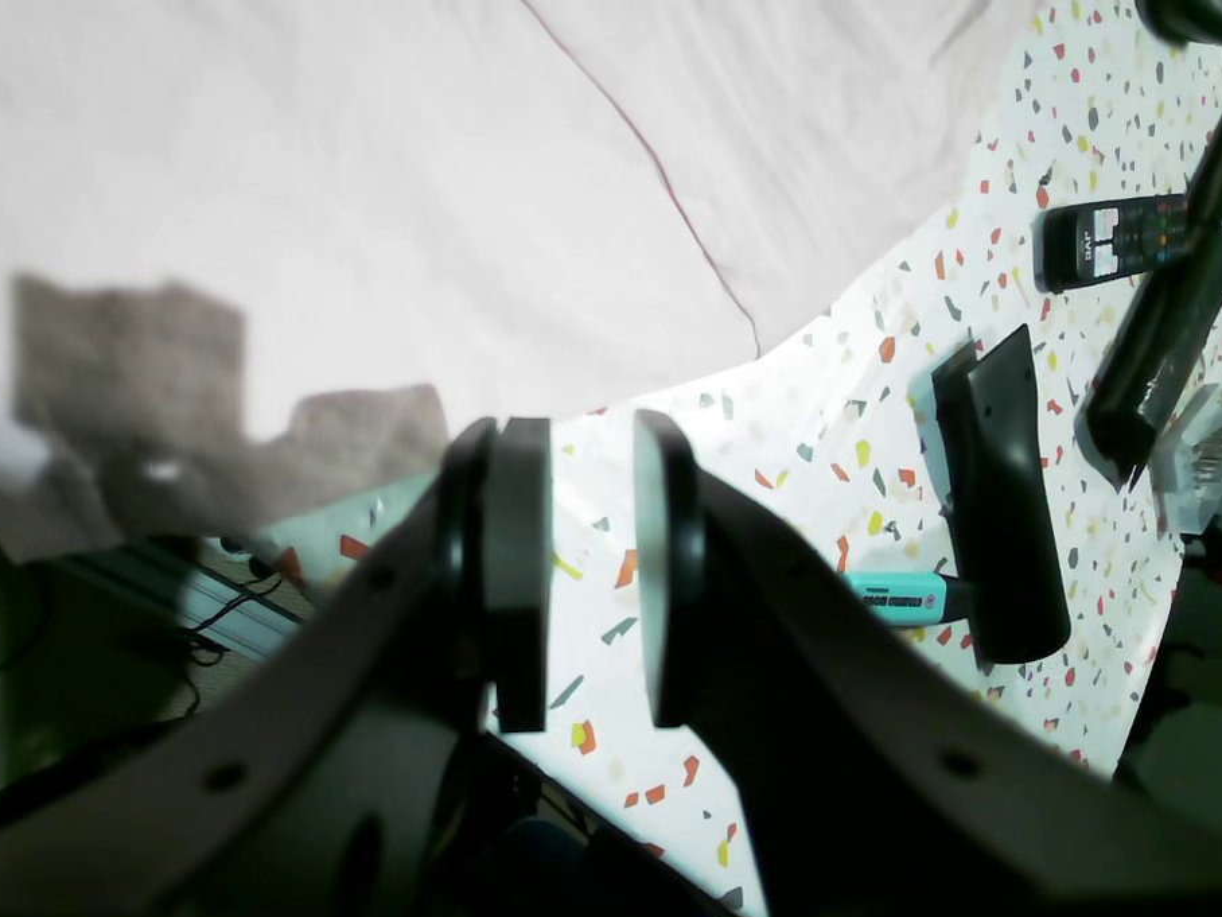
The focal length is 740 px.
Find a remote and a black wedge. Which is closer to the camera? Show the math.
Remote: at (1115, 236), depth ≈ 41.7 cm
Black wedge: at (1000, 498), depth ≈ 37.7 cm
Comparison: 37.7 < 41.7
Answer: black wedge
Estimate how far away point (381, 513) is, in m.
0.220
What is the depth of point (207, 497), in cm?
19.3
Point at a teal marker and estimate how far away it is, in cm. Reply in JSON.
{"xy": [901, 594], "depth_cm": 34.9}
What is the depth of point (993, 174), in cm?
37.9
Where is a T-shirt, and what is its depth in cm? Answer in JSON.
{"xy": [329, 201], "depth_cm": 20.0}
